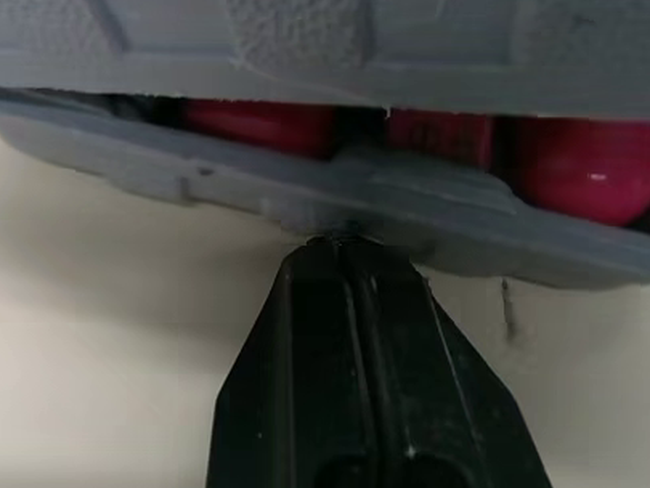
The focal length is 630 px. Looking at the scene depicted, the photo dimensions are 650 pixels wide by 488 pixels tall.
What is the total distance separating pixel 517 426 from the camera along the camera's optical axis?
64 mm

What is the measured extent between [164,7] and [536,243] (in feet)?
0.181

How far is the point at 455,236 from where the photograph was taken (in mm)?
85

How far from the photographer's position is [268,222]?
102 mm

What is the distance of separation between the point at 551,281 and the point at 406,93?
52mm

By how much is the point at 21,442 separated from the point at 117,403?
0.56 inches

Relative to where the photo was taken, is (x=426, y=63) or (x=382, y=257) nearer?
(x=426, y=63)

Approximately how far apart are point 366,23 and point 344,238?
42mm

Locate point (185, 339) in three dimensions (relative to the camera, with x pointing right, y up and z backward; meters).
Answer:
(-0.021, -0.014, -0.095)

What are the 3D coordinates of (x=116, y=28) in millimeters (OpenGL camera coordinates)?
(-20, 21, -59)

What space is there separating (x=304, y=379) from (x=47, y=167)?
0.062 metres

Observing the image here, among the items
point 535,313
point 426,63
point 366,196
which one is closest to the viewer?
point 426,63

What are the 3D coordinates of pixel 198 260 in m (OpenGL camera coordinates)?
(-0.020, -0.003, -0.099)

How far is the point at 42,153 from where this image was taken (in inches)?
3.71

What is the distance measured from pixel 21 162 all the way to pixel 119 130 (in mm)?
29

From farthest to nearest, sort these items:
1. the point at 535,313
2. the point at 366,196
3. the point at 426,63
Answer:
the point at 535,313
the point at 366,196
the point at 426,63

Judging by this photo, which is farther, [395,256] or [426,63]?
[395,256]

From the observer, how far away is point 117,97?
0.277ft

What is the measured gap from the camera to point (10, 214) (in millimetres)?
97

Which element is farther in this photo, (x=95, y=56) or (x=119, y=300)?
(x=119, y=300)

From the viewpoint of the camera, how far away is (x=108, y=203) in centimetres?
10.0

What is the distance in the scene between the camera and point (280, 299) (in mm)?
76

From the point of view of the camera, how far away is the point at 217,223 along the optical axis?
101mm
